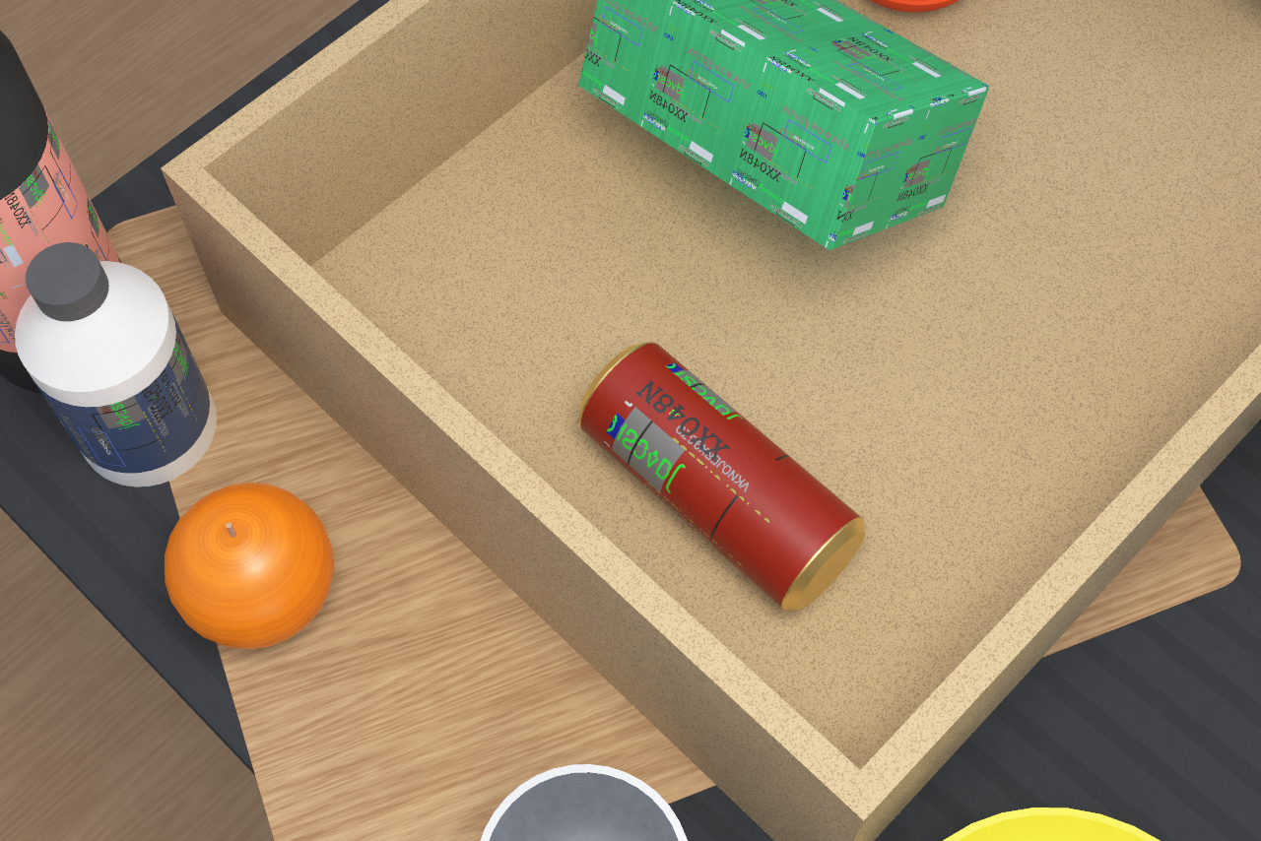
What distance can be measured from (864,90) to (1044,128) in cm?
19.9

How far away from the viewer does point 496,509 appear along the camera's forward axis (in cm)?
67.9

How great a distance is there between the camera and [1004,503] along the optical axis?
772mm

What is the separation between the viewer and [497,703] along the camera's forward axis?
0.731 metres

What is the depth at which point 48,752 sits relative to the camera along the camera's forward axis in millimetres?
1427

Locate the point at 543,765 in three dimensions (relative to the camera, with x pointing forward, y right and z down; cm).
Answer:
(71.8, -3.8, 14.9)

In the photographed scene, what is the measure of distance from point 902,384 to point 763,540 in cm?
13.4

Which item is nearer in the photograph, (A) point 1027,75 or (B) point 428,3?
(B) point 428,3

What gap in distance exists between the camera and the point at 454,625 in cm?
74.7

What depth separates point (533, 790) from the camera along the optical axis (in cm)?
61.5

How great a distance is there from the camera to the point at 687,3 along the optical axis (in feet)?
2.437

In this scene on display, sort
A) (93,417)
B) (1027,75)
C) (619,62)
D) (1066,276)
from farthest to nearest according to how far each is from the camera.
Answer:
(1027,75) > (1066,276) > (619,62) > (93,417)

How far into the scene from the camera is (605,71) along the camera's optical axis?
78.4 centimetres

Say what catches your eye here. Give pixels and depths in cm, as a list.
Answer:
- box [791, 105]: 71.4 cm
- can [721, 475]: 72.1 cm

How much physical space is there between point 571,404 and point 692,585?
0.108 metres

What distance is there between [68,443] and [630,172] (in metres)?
0.308

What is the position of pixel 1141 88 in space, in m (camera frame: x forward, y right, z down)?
(0.883, 0.271, -0.177)

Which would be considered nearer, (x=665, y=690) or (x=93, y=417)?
(x=665, y=690)
